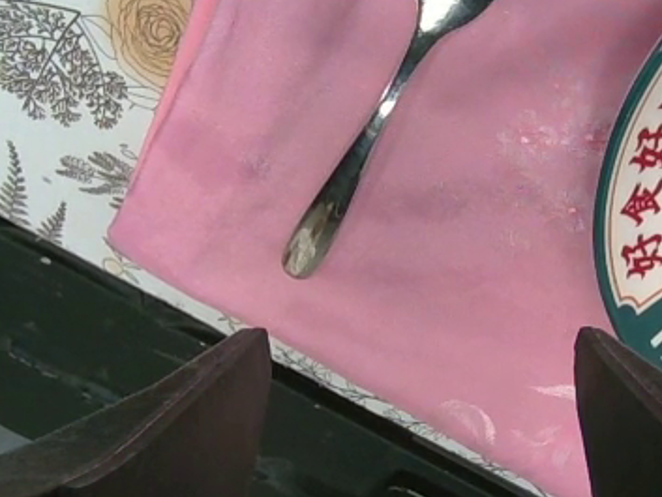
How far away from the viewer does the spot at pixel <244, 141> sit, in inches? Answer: 9.5
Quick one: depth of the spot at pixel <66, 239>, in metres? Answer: 0.301
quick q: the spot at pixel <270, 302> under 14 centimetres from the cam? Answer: nope
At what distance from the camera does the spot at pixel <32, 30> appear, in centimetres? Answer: 25.4
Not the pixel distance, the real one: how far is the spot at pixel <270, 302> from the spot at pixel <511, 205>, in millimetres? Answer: 100
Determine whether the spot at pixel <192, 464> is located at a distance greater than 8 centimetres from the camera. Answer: yep
